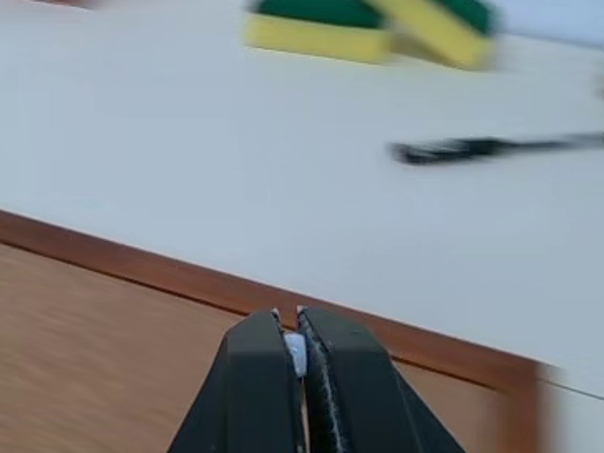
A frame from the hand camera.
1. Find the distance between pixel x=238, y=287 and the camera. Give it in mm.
246
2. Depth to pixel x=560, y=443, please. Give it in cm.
22.2
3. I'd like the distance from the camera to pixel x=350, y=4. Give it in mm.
500
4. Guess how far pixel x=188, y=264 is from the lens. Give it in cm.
25.4
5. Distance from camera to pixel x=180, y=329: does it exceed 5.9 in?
yes
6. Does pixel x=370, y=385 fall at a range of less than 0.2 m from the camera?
yes
